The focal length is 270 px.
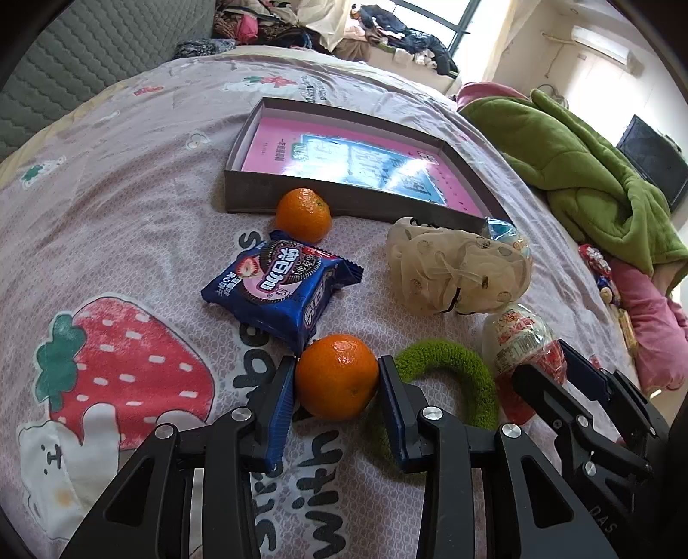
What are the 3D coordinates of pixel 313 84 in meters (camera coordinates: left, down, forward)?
(0.058, -0.464, 0.449)

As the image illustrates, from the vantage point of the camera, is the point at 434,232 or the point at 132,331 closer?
the point at 132,331

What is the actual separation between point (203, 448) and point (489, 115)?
939 millimetres

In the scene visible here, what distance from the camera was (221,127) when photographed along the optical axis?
247 millimetres

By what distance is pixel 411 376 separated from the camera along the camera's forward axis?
0.126 metres

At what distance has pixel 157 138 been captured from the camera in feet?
0.685

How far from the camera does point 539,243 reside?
300 mm

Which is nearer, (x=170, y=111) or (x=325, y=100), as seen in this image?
(x=170, y=111)

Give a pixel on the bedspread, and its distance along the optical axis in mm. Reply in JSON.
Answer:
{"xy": [129, 224], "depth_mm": 145}

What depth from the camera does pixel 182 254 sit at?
0.146 m

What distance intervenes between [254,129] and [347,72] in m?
0.612

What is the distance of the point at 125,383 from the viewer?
0.092 m

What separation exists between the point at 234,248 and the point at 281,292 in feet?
0.211

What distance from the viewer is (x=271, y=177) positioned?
171 millimetres

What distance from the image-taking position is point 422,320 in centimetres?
15.9

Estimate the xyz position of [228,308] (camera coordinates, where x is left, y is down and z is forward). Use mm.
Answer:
(56, 7, 125)

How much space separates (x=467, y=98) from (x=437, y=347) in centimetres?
94.8

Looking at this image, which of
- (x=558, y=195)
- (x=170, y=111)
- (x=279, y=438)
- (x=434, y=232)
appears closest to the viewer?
(x=279, y=438)
